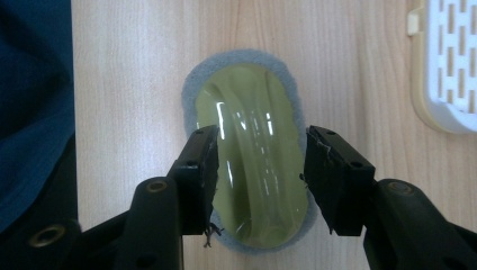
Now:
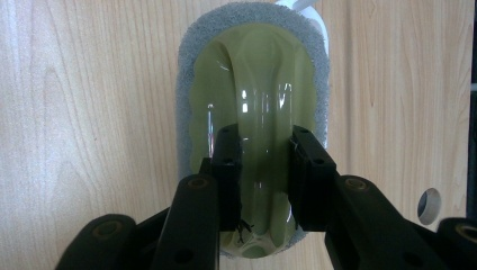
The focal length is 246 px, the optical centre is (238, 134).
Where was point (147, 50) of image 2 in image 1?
out of view
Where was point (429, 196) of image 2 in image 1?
out of view
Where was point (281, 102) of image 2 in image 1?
moved
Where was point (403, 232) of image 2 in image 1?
on the gripper
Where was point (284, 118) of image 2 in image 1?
moved
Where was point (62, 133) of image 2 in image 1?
[249, 32]
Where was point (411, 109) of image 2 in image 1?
out of view
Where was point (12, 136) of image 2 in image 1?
[215, 32]
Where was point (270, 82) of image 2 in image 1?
moved
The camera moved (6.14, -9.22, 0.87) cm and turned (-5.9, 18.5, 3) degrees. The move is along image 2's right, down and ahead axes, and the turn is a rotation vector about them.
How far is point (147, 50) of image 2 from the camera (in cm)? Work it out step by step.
In image 1: out of view, so can't triangulate
Depth by eye ≈ 17.3 cm
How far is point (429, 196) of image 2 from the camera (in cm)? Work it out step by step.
In image 1: out of view, so can't triangulate
Depth by eye ≈ 32.4 cm
